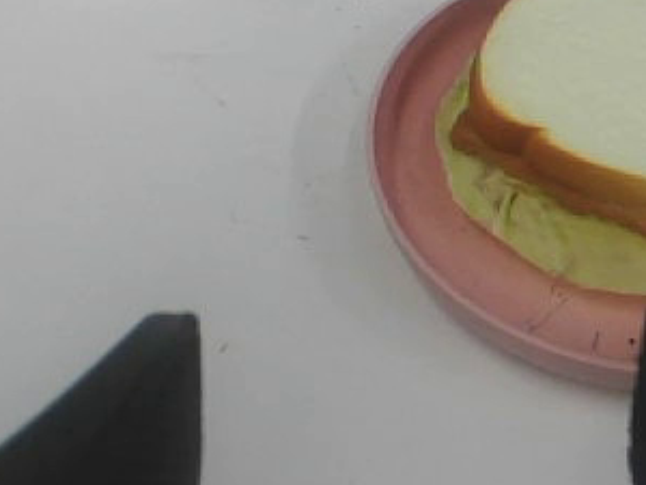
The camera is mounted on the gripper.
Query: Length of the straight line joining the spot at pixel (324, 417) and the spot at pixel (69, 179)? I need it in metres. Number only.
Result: 0.150
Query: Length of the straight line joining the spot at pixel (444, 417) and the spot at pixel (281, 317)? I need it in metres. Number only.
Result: 0.071
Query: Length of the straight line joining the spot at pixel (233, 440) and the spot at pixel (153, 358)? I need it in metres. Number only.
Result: 0.283
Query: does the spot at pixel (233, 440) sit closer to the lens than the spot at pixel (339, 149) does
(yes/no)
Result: Yes
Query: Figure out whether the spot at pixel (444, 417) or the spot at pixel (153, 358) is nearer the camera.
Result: spot at pixel (153, 358)
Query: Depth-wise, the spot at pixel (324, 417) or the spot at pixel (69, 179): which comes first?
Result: spot at pixel (324, 417)
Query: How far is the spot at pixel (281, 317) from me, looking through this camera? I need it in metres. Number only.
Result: 0.408
